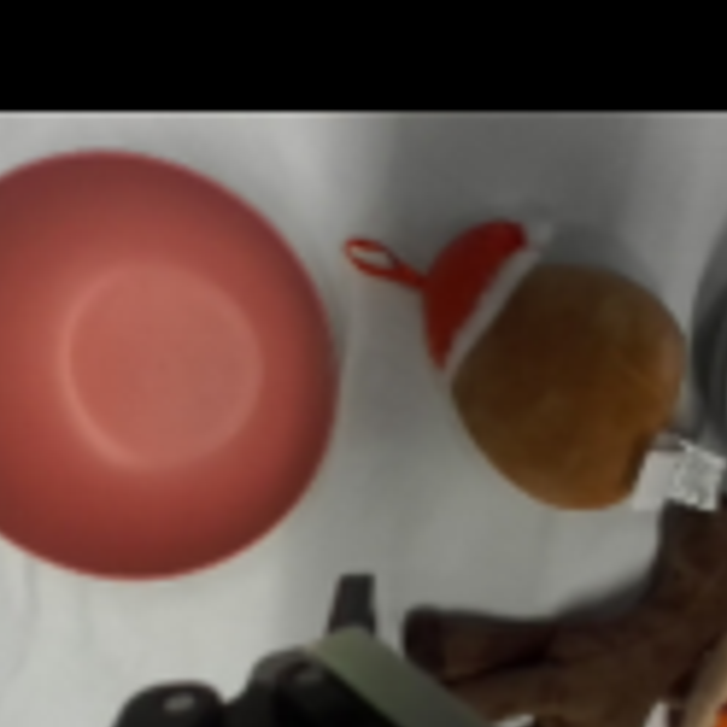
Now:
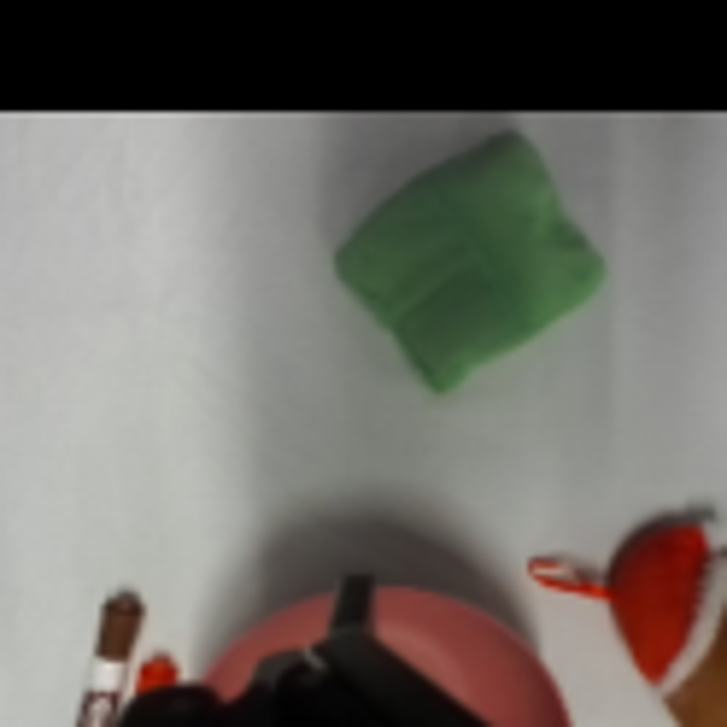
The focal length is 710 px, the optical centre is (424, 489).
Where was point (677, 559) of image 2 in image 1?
[489, 245]
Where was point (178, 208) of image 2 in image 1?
out of view
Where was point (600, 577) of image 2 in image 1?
[421, 270]
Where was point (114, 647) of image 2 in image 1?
out of view
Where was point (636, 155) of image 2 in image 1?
out of view
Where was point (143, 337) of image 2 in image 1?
out of view
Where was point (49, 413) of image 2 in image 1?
out of view
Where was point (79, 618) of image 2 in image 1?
out of view
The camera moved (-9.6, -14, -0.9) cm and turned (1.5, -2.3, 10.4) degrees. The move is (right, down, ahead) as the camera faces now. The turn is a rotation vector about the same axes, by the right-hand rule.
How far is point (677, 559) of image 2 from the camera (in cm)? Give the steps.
Same point in image 1: (489, 245)
Lens distortion: small
With the camera's turn undone = (489, 245) rotated by (-1.5, 2.3, -10.4) degrees = (474, 255)
Shift in y = 255 - 559 = -304 px
Pixels from centre = 255 - 489 = -234 px
Depth = (focal length * move down - pixels from centre * move ahead) / shift = (710 * (-14) - (-234) * (-0.9)) / (-304) = (-9940 - 210.6) / (-304) = -10150.6 / (-304) = 33.4 cm
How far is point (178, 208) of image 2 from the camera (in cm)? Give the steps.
Same point in image 1: out of view, so can't triangulate
Depth: about 31.4 cm
